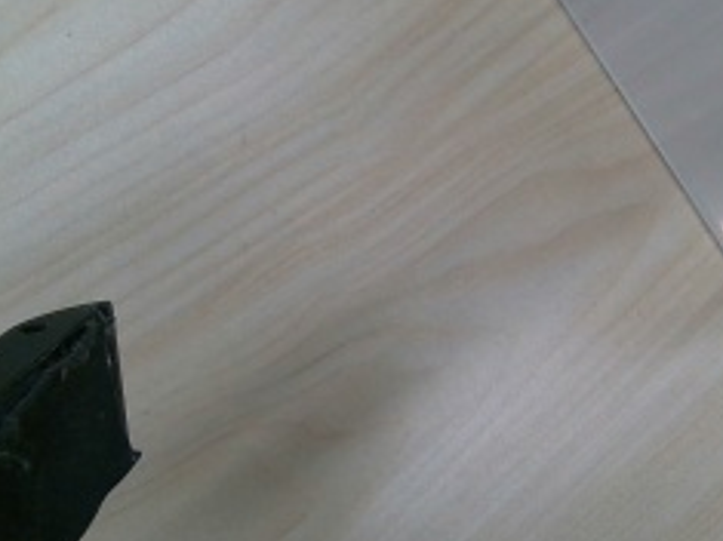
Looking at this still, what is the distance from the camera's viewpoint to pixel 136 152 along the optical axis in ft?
0.55

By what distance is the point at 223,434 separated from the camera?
0.534ft

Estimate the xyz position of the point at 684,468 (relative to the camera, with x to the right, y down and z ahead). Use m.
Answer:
(0.090, 0.055, 0.180)

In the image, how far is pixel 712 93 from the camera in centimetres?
19.7

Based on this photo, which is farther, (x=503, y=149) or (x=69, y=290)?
(x=503, y=149)

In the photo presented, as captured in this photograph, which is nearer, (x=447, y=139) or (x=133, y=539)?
(x=133, y=539)

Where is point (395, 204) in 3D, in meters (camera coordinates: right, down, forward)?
(0.009, -0.017, 0.177)

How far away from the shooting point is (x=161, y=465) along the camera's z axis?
160 millimetres

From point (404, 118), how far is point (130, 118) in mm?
70

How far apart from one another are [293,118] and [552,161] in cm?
7.2

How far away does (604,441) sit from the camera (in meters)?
0.18

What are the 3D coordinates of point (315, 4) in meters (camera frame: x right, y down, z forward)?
(-0.012, -0.071, 0.181)

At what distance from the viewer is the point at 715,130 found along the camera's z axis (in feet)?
0.64

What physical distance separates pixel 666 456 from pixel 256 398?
113 mm

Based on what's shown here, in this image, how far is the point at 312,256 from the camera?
172 mm

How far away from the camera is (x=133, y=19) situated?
173 millimetres

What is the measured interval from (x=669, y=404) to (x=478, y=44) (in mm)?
114

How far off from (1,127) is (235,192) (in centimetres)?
5.7

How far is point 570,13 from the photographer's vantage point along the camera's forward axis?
19.2 centimetres

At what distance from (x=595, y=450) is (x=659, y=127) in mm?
95
